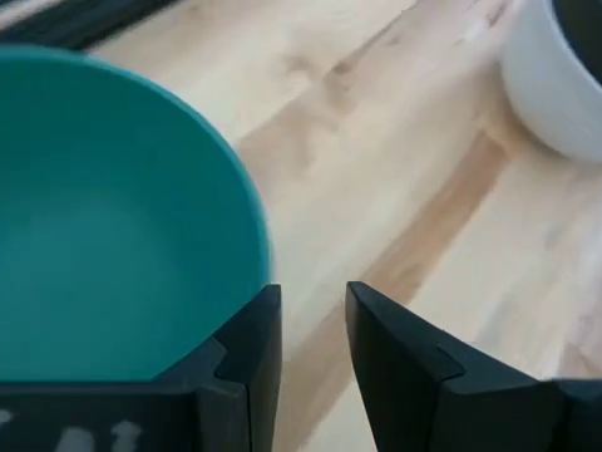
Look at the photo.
Q1. Compared to the bright turquoise bowl near (68, 242), is the white bowl near (567, 108) down or up on screen?
A1. up

Q2. I need the white bowl near (567, 108) at the bright turquoise bowl near (68, 242). Do I move it left or right in the picture?
A2. left

